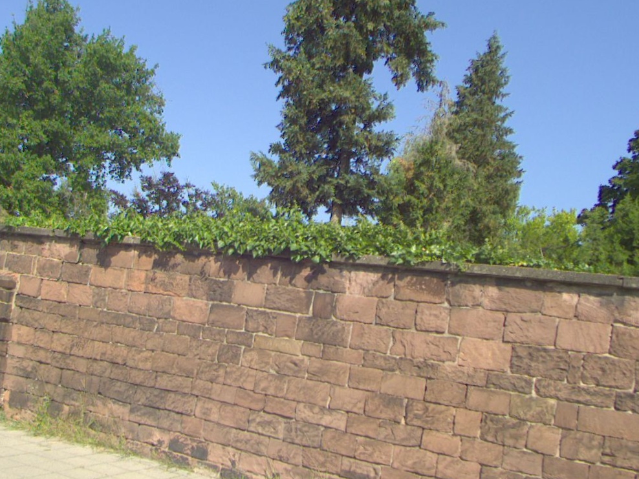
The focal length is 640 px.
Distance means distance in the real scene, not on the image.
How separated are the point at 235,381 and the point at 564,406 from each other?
2.57m

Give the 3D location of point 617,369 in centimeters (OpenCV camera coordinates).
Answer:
(194, 84, 439)

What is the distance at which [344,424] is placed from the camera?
4981mm

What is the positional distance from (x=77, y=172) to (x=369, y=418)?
3238 cm

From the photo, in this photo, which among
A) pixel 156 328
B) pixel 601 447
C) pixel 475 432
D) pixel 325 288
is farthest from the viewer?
pixel 156 328

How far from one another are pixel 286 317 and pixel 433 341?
123 centimetres

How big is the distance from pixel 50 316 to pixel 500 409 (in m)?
4.45

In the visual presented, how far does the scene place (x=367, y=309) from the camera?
513 centimetres

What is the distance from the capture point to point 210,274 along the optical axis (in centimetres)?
572

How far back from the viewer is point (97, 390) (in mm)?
5983

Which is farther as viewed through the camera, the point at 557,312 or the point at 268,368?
the point at 268,368

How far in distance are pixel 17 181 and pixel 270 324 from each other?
26249 mm

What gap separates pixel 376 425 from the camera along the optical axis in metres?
4.88

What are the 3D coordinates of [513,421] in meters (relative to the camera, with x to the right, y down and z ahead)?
(1.35, 1.23, 4.56)

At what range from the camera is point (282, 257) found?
17.9 ft

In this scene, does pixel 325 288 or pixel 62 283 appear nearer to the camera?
pixel 325 288

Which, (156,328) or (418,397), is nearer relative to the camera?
(418,397)

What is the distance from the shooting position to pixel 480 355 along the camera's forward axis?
4.74 meters

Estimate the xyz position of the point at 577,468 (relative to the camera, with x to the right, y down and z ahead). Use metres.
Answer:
(1.71, 1.47, 4.34)

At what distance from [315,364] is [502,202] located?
23.2 m

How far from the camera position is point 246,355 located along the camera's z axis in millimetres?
5445

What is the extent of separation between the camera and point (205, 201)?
181 ft

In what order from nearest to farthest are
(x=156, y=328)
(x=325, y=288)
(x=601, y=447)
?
1. (x=601, y=447)
2. (x=325, y=288)
3. (x=156, y=328)
